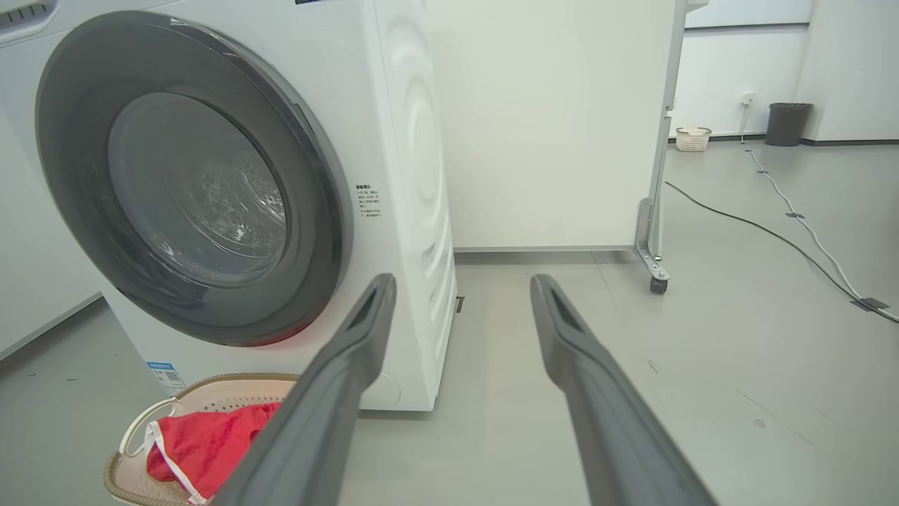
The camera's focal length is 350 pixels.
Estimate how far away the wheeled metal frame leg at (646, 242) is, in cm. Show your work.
True size ≈ 24.9 cm
Edge pixels: (639, 208), (658, 292)
Size in pixels = √((658 - 639)² + (292 - 208)²) = 86 px
Depth = focal length · true size / size in pixels = 350 · 24.9 / 86 = 101.3 cm
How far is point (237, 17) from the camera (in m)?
0.361
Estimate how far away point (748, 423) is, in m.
0.579
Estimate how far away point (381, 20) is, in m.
0.392
